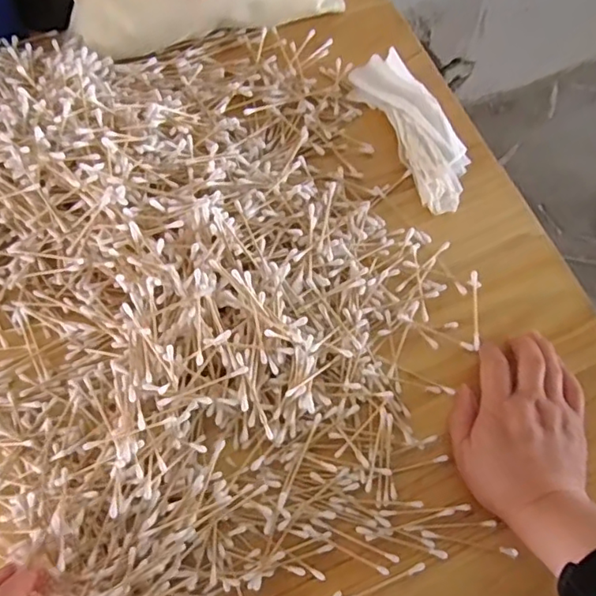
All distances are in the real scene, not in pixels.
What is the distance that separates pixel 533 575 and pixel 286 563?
7.41 inches

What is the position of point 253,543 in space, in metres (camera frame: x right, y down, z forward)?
(-0.035, 0.193, 0.414)

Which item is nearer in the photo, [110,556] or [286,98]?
[110,556]

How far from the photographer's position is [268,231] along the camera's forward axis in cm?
49.3

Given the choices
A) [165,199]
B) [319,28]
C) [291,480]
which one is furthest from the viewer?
[319,28]

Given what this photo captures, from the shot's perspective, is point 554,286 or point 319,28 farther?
point 319,28

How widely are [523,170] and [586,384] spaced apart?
78.4 centimetres

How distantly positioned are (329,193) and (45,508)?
0.356 meters

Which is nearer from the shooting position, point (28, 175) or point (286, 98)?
point (28, 175)

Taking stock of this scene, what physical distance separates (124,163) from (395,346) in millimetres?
278

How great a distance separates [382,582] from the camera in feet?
1.338

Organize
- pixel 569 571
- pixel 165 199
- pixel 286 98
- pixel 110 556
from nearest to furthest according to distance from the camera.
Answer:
pixel 569 571
pixel 110 556
pixel 165 199
pixel 286 98

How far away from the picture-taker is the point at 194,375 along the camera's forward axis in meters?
0.433

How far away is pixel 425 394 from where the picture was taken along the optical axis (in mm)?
473

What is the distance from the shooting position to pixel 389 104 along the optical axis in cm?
56.9

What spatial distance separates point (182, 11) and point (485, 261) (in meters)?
0.366

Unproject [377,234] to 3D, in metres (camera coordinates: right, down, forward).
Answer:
(0.073, -0.056, 0.533)

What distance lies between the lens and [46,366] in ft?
1.508

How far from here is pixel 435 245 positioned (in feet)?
1.751

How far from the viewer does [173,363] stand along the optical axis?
0.422m

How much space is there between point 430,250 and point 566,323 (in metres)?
0.137

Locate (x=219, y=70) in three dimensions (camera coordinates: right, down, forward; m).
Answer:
(-0.080, -0.224, 0.586)

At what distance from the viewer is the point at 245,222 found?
0.483 metres
